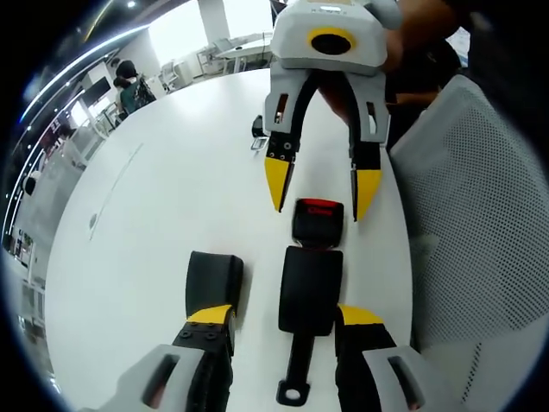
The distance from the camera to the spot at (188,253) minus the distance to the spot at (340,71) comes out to 7.9 centimeters.
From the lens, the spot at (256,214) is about 20.7 centimeters away.
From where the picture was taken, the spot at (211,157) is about 27.6 centimeters away.
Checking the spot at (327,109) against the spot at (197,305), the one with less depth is the spot at (197,305).
